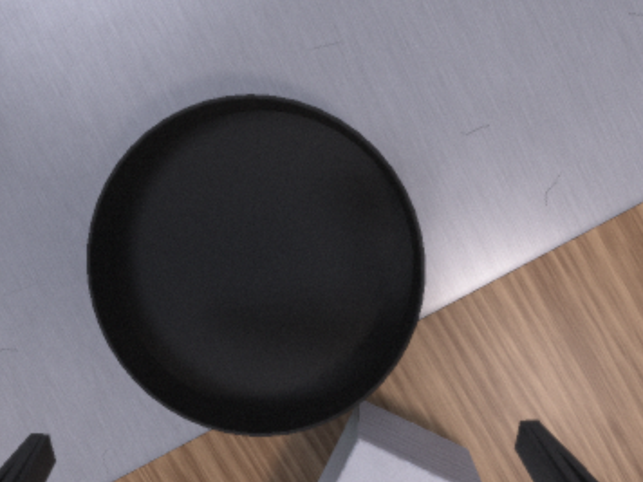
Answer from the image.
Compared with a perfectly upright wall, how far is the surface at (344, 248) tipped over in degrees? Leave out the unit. 90
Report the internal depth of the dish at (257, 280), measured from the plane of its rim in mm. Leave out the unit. 17
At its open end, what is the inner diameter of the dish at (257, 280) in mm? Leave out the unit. 107
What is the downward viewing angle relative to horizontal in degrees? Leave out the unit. 83
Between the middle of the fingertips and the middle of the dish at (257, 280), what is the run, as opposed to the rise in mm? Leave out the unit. 38
